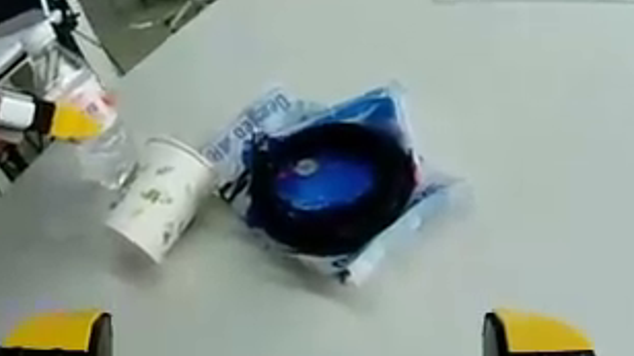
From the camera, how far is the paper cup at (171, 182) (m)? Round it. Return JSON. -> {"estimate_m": 0.30}
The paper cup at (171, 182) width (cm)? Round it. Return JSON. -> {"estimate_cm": 5}
